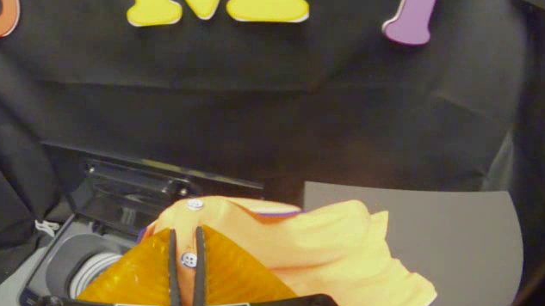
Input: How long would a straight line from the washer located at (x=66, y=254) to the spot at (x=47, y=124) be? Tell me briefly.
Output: I get 50.3 centimetres.
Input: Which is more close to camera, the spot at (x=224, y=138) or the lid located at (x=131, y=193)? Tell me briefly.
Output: The lid located at (x=131, y=193) is closer.
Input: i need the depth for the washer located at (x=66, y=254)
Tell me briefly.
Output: Roughly 41.8 centimetres from the viewpoint.
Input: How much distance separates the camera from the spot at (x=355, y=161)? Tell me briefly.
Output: About 74.2 centimetres.
